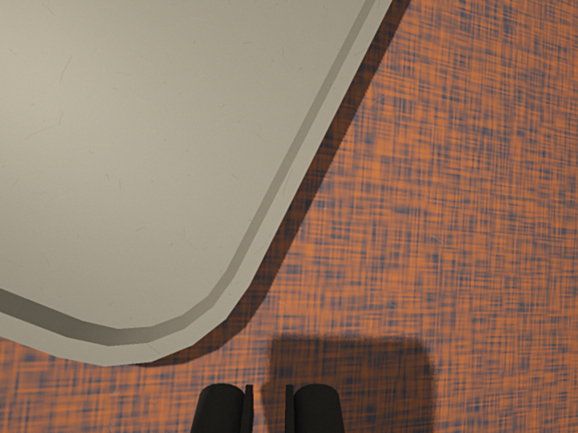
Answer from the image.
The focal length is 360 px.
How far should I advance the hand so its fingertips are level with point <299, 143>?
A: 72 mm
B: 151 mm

A

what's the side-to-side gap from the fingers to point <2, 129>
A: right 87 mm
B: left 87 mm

B

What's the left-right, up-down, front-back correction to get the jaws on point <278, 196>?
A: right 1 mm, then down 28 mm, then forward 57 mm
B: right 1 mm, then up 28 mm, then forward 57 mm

B

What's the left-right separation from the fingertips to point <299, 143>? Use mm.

right 9 mm

